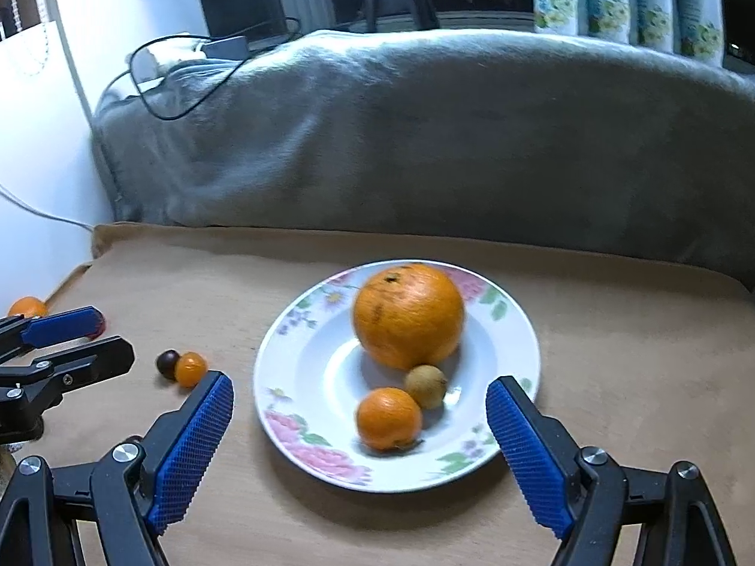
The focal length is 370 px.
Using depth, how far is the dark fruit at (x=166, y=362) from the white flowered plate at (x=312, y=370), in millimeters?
Around 128 mm.

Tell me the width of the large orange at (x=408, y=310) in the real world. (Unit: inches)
Just about 3 in.

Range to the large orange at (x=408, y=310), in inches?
It's 8 in away.

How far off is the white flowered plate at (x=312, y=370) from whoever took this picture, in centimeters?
The camera is 25 cm from the white flowered plate at (x=312, y=370).

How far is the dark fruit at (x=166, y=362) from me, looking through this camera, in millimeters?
270 mm or so.

